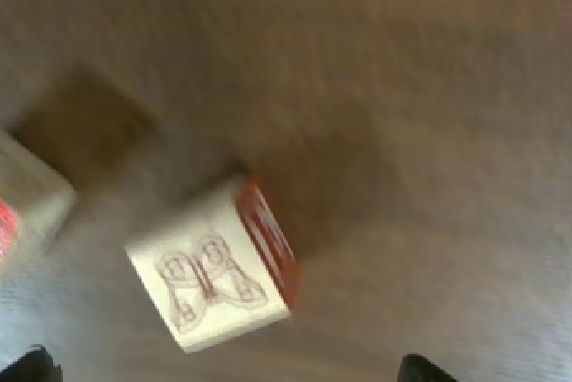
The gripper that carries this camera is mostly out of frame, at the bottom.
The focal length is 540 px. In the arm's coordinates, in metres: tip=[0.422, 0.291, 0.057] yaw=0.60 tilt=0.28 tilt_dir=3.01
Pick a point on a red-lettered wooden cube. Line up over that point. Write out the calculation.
Red-lettered wooden cube: pixel (215, 265)
Spot straight below the gripper: (253, 296)
Gap right in the picture ≈ -0.009 m
Gap up in the picture ≈ 0.007 m
Picture right, in the arm's axes = (cos(yaw), sin(yaw)) = (cos(0.60), sin(0.60)) = (0.825, 0.565)
Picture up, in the arm's axes = (-sin(yaw), cos(yaw)) = (-0.565, 0.825)
Move = gap right × picture right + gap up × picture up = -0.009 × (0.825, 0.565) + 0.007 × (-0.565, 0.825) = (-0.011, 0.001) m
Goal = tip + move = (0.422, 0.291) + (-0.011, 0.001) = (0.411, 0.292) m
Distance to move = √((-0.011)² + 0.001²) = 0.011 m
Lined up already (within 0.02 m)? 0.011 < 0.02, so yes
